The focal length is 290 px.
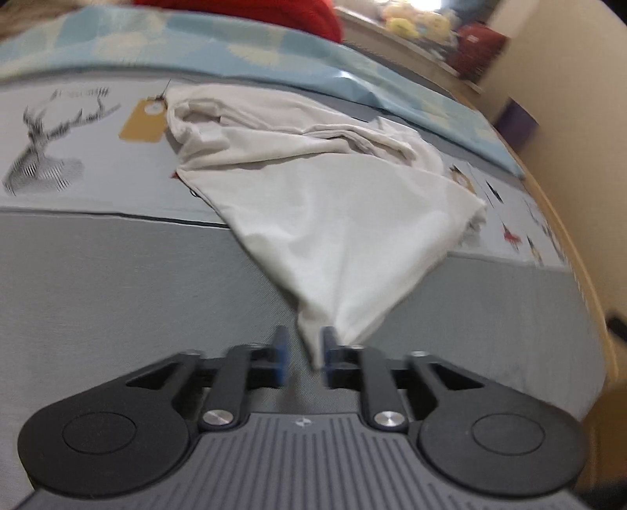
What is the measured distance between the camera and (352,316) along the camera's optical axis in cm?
27.7

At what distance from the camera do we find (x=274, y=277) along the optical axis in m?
0.28

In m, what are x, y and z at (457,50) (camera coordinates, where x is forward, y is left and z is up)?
(1.094, -0.813, 1.139)

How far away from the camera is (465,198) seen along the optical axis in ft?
1.49

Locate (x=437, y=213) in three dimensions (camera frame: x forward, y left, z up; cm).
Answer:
(40.5, -19.8, 7.5)

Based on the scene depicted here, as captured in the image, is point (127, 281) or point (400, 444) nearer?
point (400, 444)

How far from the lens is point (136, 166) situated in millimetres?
294

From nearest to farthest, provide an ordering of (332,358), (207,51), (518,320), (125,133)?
(332,358) < (125,133) < (518,320) < (207,51)

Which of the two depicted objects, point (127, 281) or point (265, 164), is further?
point (265, 164)

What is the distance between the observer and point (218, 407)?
0.211 feet

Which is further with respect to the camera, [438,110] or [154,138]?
[438,110]

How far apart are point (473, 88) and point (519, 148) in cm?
41.4

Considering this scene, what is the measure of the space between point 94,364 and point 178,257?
12.5 cm

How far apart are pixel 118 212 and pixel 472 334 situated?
439 millimetres

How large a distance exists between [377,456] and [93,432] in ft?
0.21

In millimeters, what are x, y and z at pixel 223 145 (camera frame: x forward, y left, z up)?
(333, 102, 146)

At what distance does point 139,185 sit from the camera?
0.923ft

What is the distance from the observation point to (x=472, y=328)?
1.076 ft

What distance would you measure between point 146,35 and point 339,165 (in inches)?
22.29

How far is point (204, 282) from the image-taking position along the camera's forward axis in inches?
9.86

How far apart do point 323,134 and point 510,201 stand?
55.3cm

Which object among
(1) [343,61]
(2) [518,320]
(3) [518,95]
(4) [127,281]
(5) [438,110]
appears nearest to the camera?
(4) [127,281]

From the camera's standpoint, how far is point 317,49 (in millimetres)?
604
